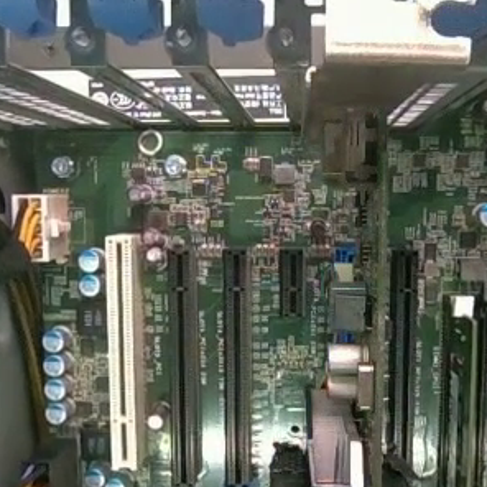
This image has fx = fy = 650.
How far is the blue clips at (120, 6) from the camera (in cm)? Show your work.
True span ≈ 1.3 cm
Edges: (89, 11), (159, 1)
Apparent span = √((159 − 89)² + (11 − 1)²) = 71 px
Depth = focal length × true span ÷ apparent span = 650 × 1.3 ÷ 71 = 11.9 cm
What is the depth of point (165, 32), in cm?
12.6
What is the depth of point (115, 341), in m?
0.233
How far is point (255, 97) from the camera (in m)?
0.176
